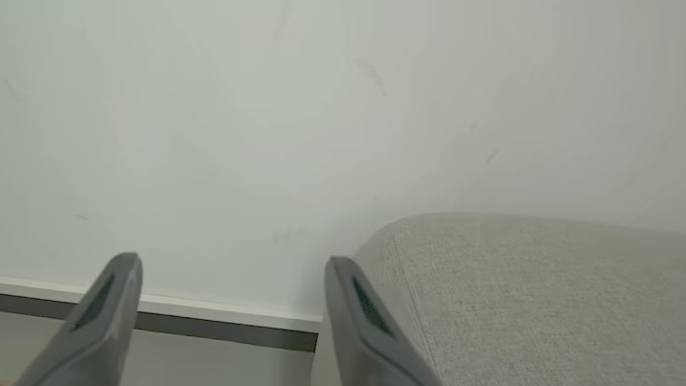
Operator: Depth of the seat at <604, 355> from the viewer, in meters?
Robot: 0.306
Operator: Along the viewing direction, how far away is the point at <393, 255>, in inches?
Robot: 17.0
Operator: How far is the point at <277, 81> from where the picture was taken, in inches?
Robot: 21.4
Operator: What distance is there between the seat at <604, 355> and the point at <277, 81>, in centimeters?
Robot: 40.3
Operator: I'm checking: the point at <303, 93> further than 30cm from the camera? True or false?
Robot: true
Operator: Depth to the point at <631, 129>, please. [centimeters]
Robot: 61.3
